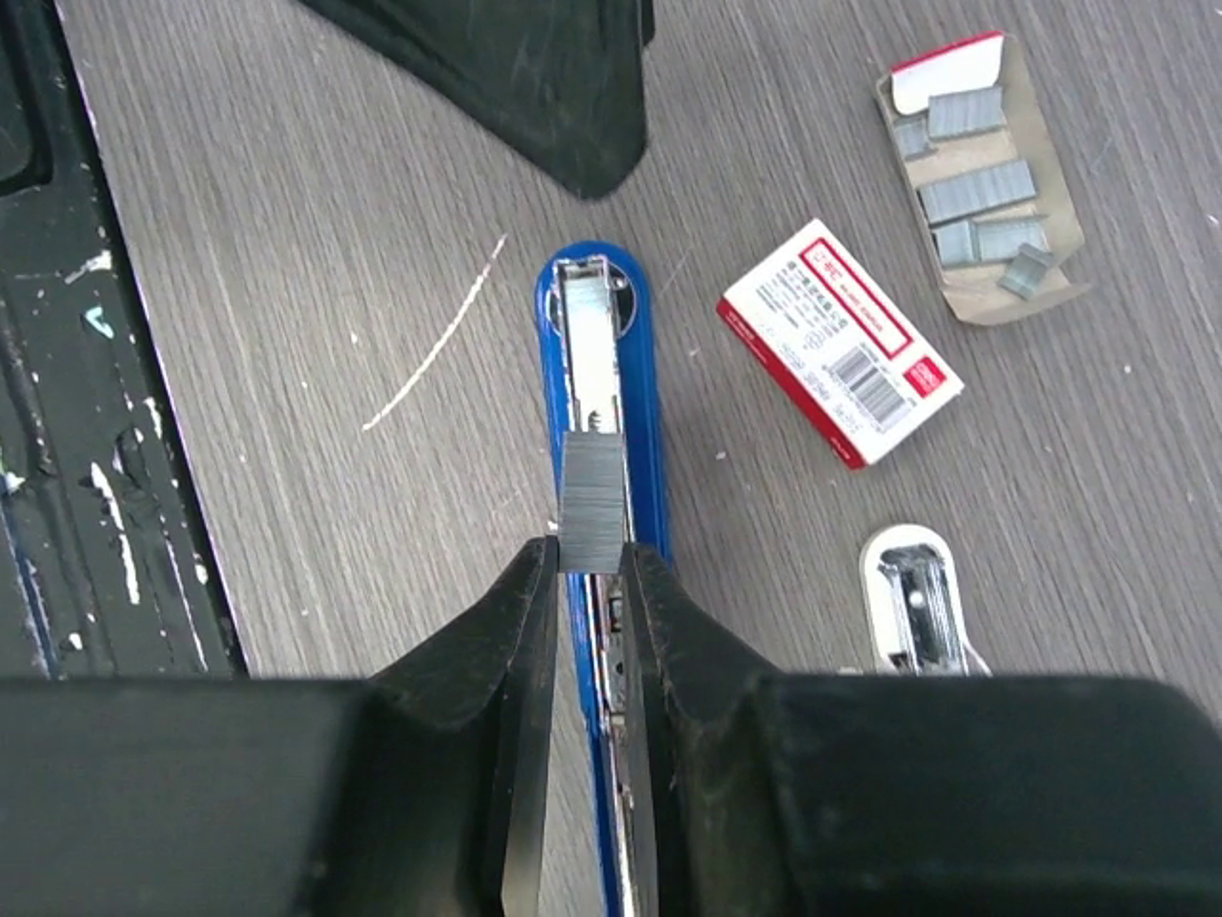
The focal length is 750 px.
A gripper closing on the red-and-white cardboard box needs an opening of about 4.1 centimeters.
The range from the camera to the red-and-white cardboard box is 22.4 centimeters.
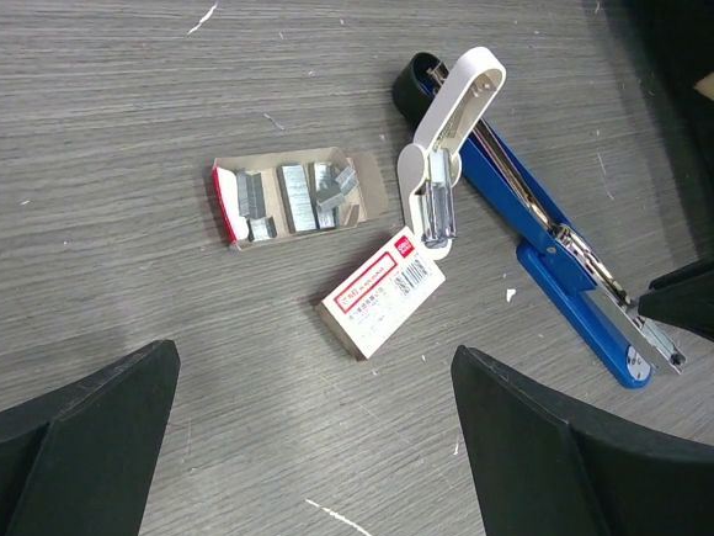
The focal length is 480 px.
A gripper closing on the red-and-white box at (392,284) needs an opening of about 3.7 centimeters.
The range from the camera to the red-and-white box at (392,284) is 25.4 centimeters.
